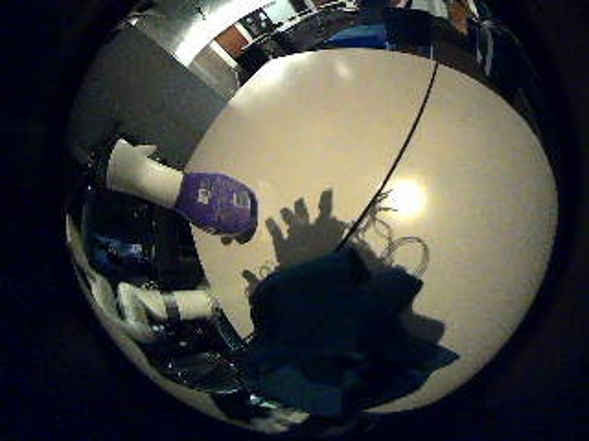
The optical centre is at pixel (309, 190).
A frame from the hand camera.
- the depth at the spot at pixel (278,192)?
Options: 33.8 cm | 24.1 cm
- 24.1 cm
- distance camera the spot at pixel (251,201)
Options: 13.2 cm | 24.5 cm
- 24.5 cm
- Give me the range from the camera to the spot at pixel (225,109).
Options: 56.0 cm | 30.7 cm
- 56.0 cm
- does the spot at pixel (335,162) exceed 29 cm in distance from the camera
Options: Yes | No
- No
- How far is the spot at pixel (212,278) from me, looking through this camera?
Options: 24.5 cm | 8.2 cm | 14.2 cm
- 24.5 cm
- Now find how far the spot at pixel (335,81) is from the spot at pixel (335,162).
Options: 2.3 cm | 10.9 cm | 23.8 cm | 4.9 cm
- 23.8 cm
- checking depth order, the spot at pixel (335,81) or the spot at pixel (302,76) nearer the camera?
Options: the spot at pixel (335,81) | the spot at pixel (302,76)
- the spot at pixel (335,81)
